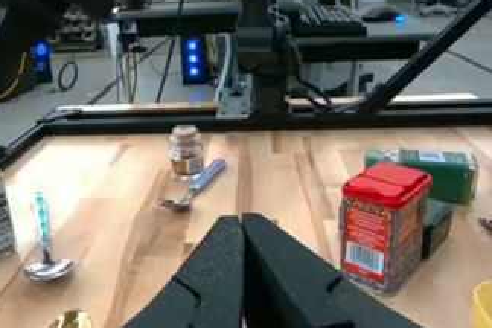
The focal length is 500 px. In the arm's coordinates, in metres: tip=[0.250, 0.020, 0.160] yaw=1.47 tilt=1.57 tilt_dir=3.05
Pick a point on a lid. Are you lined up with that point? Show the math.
Lid: pixel (389, 183)
Where the gripper would land if lowered straight down: below the picture
Offset right in the picture ≈ 0.126 m
Offset up in the picture ≈ 0.239 m
Picture right, in the arm's axes = (cos(yaw), sin(yaw)) = (cos(1.47), sin(1.47)) = (0.101, 0.995)
Picture up, in the arm's axes = (-sin(yaw), cos(yaw)) = (-0.995, 0.101)
Move = offset right × picture right + offset up × picture up = 0.126 × (0.101, 0.995) + 0.239 × (-0.995, 0.101) = (-0.225, 0.150) m
Target = tip + move = (0.250, 0.020) + (-0.225, 0.150) = (0.025, 0.170) m
Distance to move = √((-0.225)² + 0.150²) = 0.270 m
Lined up (within 0.02 m)? 0.270 ≥ 0.02, so no
